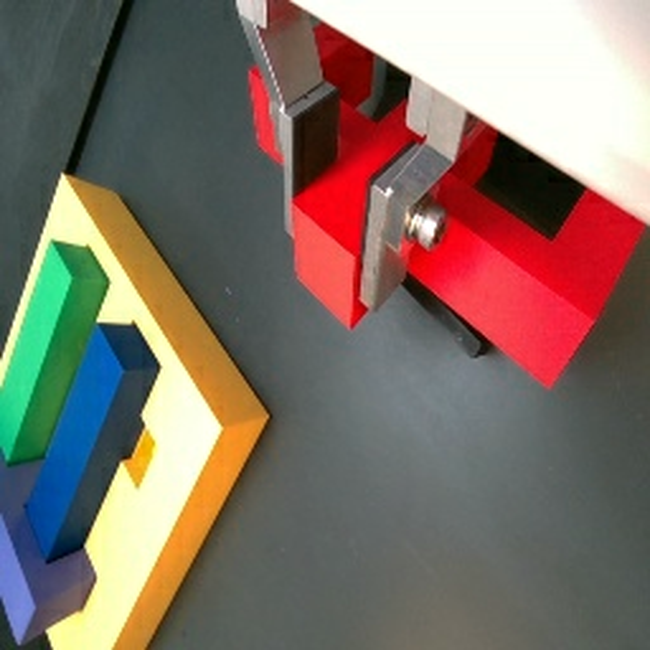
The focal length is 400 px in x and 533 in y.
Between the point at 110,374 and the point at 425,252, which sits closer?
the point at 425,252

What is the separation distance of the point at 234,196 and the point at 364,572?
8.82 inches

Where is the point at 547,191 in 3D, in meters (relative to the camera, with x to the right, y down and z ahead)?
(0.112, -0.050, 0.193)

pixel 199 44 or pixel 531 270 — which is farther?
pixel 199 44

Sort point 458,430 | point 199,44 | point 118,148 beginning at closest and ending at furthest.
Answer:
point 458,430 → point 199,44 → point 118,148

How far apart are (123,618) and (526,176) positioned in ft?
1.102

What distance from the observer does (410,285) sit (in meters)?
0.197

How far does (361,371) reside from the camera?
258 mm

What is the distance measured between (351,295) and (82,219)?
267mm

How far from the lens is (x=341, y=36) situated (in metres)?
0.213

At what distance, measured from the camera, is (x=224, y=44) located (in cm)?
31.9

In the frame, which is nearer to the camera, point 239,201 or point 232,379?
point 232,379

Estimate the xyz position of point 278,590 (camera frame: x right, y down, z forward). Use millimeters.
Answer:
(-28, 142, 285)

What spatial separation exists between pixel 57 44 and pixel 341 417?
37.3 centimetres

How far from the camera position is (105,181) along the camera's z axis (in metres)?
0.389

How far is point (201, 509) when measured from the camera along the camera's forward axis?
0.281 m

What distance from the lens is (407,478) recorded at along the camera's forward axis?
0.243 meters

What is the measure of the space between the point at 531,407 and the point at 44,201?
470mm

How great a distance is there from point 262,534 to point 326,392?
9.6 centimetres

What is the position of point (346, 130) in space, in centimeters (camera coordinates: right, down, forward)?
(1.3, -6.5, 17.5)

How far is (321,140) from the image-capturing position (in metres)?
0.150

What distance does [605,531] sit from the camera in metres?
0.195

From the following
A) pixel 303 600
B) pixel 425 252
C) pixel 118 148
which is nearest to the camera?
pixel 425 252
